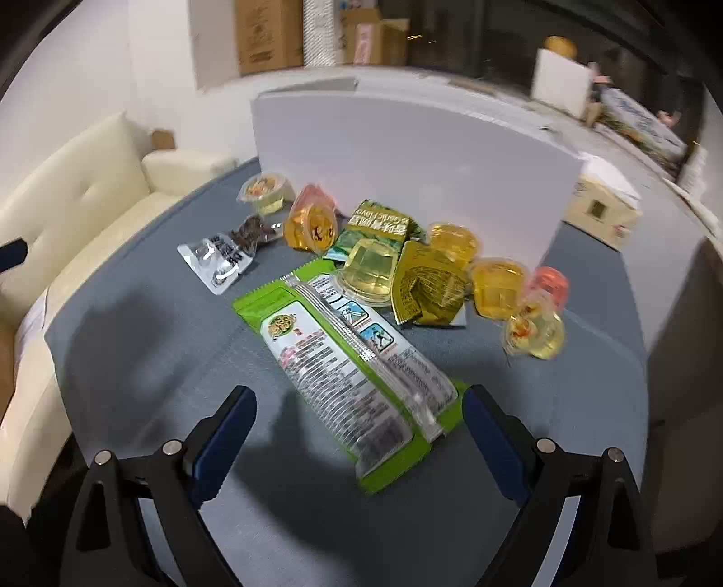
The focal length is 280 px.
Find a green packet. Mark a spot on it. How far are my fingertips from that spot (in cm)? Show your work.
Where the fingertips would meet: pixel (358, 388), depth ≈ 12.9 cm
Green packet: pixel (377, 394), depth ≈ 13.3 cm
Ahead = object depth − fingertip depth = 13.3 − 12.9 = 0.4 cm
Right of the fingertips ≈ 1.0 cm
Down from the fingertips ≈ 0.4 cm
Straight-line distance = √(ahead² + right² + down²) = √(0.4² + 1.0² + 0.4²) = 1.1 cm
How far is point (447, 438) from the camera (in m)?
0.135
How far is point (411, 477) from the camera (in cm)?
12.3
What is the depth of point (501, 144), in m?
0.135
